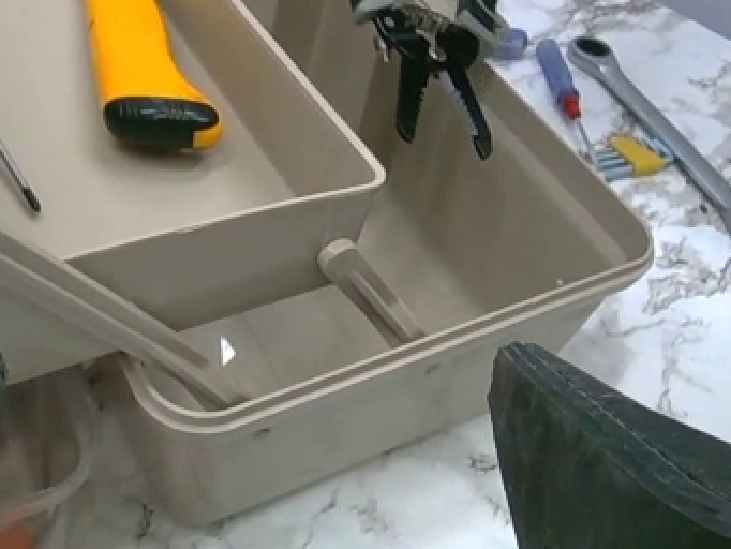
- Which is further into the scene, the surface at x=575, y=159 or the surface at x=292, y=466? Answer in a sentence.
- I'd go with the surface at x=575, y=159.
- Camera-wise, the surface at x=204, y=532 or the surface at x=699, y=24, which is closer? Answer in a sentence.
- The surface at x=204, y=532 is nearer.
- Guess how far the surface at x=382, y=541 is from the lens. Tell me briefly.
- 35.1 cm, roughly.
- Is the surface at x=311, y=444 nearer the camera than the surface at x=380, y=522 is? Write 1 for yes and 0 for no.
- 1
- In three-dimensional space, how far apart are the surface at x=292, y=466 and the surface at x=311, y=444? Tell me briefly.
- About 1.8 cm, straight-line.
